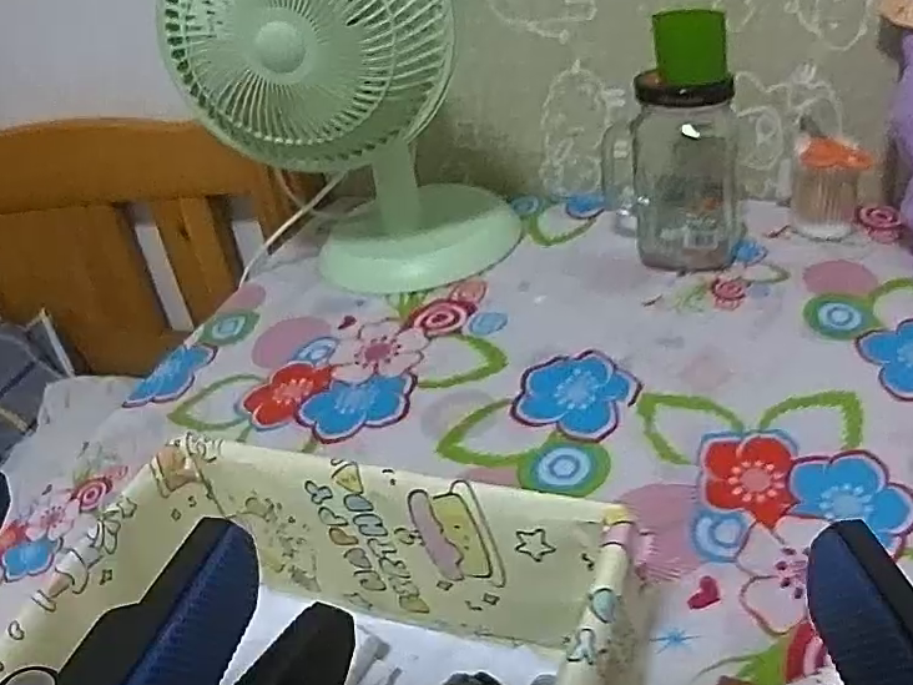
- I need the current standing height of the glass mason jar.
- About 12.6 centimeters
